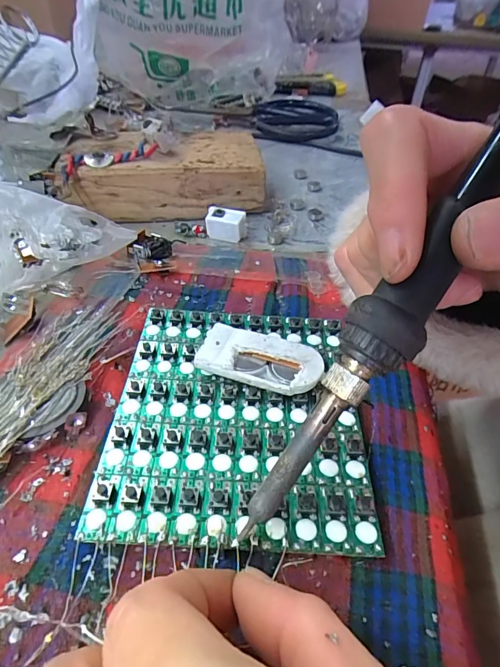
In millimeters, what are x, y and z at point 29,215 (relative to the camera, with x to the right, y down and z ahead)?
(-118, -63, 223)

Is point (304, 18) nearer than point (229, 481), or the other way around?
point (229, 481)

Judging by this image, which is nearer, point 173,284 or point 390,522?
point 390,522

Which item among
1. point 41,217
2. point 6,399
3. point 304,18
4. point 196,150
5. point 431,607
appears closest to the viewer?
point 431,607

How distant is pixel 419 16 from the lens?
1250 mm

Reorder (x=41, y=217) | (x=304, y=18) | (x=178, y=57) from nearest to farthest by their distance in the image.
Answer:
(x=41, y=217) < (x=178, y=57) < (x=304, y=18)

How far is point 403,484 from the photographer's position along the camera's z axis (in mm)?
158

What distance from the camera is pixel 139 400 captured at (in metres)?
0.167

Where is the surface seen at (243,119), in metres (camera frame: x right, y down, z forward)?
(-0.007, -0.243, 0.473)

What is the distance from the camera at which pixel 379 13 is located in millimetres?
1171

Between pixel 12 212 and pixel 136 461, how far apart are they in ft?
0.516

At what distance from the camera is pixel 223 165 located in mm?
295

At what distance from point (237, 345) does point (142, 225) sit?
0.173m

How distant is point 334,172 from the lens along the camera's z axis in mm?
401

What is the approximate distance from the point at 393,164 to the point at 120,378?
0.141 metres

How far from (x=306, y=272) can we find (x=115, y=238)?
0.115 meters

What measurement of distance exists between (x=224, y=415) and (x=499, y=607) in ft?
0.565

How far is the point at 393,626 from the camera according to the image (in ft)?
0.409

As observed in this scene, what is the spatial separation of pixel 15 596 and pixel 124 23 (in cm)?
49.0

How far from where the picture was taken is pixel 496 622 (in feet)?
0.658

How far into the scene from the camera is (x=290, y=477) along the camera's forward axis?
0.403 ft

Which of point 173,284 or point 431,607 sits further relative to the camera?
point 173,284

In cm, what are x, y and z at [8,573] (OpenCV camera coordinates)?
(-7.6, 7.6, 13.2)
